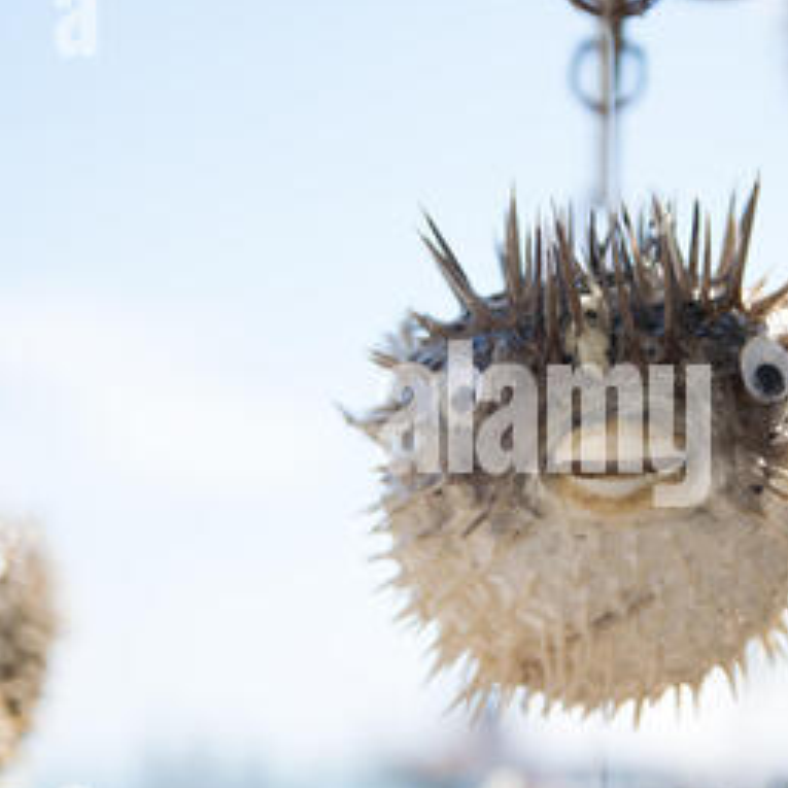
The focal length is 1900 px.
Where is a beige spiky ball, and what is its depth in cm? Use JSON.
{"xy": [625, 477], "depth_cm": 51.6}
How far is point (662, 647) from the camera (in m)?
0.54
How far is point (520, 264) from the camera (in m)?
0.55
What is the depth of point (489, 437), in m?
0.53
